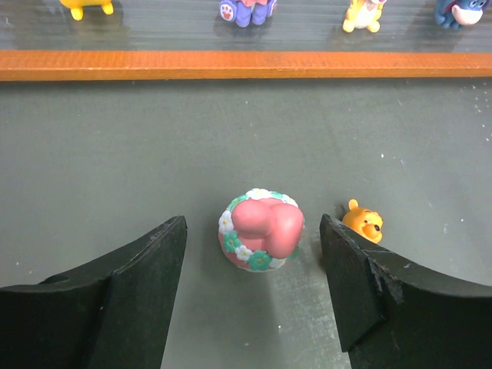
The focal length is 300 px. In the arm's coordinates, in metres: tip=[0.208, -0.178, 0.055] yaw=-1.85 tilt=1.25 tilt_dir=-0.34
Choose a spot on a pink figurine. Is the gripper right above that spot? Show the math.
Pink figurine: at (262, 223)
Where the gripper would land: (251, 223)
Offset right in the picture: about 0.000 m
Offset up in the picture: about -0.006 m
Picture right, in the arm's axes = (cos(yaw), sin(yaw)) = (cos(-1.85), sin(-1.85)) = (-0.276, -0.961)
Picture up, in the arm's axes = (-sin(yaw), cos(yaw)) = (0.961, -0.276)
Move = offset right * picture right + offset up * picture up = 0.000 * (-0.276, -0.961) + (-0.006) * (0.961, -0.276) = (-0.006, 0.002) m
Goal = tip + move = (0.208, -0.178) + (-0.006, 0.002) = (0.202, -0.176) m
Distance to move = sqrt((-0.006)^2 + 0.002^2) = 0.006 m
Lined up (within 0.02 m)? 0.006 < 0.02, so yes
